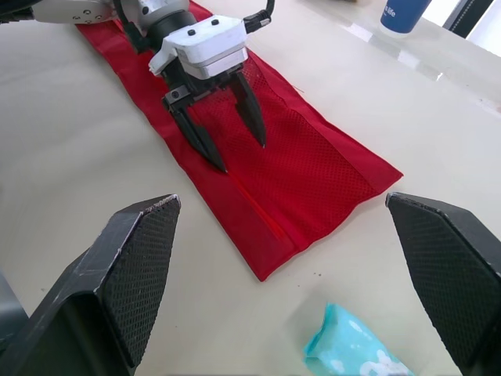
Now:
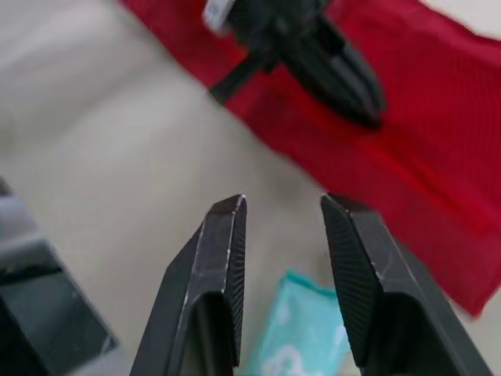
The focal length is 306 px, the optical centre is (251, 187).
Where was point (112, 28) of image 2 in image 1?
[110, 132]
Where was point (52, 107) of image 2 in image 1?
[46, 188]
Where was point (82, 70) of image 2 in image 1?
[79, 161]
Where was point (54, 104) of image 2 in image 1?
[49, 186]
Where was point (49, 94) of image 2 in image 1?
[46, 177]
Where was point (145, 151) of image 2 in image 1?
hidden
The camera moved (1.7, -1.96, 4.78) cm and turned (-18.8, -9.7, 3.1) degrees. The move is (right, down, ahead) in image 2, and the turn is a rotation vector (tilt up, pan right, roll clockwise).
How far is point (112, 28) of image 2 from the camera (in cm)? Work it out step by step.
In image 1: (110, 132)
Lens distortion: small
With the camera's turn undone = (110, 132) rotated by (18.8, 9.7, -3.1) degrees = (151, 32)
Shift in x = 151 - 112 = 39 px
Pixels from centre = 151 - 251 = -100 px
Depth = (focal length * move right - pixels from centre * move ahead) / shift = (306 * 1.7 - (-100) * 4.78) / 39 = (520.2 - (-478)) / 39 = 998.2 / 39 = 25.6 cm
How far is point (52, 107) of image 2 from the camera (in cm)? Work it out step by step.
In image 1: (46, 188)
Lens distortion: small
With the camera's turn undone = (46, 188) rotated by (18.8, 9.7, -3.1) degrees = (105, 98)
Shift in x = 105 - 52 = 53 px
Pixels from centre = 105 - 251 = -146 px
Depth = (focal length * move right - pixels from centre * move ahead) / shift = (306 * 1.7 - (-146) * 4.78) / 53 = (520.2 - (-697.88)) / 53 = 1218.08 / 53 = 23.0 cm
